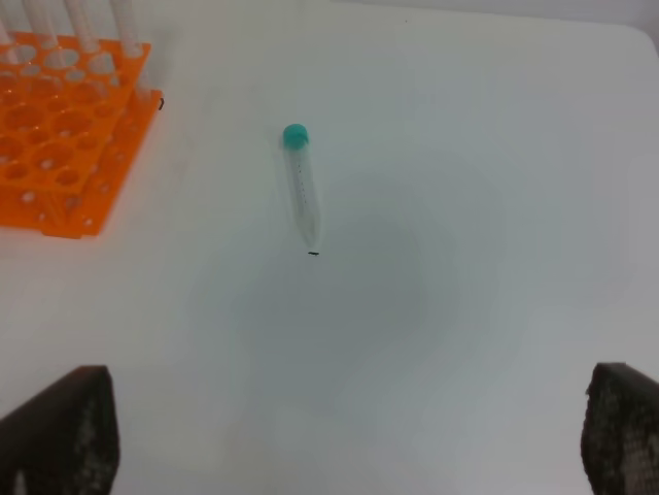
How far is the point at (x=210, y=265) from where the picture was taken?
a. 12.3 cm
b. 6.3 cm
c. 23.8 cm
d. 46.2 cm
d
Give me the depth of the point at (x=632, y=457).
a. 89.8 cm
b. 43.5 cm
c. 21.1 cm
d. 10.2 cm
d
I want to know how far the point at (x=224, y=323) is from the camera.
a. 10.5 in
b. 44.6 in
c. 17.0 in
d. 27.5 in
c
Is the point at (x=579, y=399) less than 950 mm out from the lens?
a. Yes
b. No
a
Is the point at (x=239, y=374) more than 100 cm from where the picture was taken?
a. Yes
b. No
b
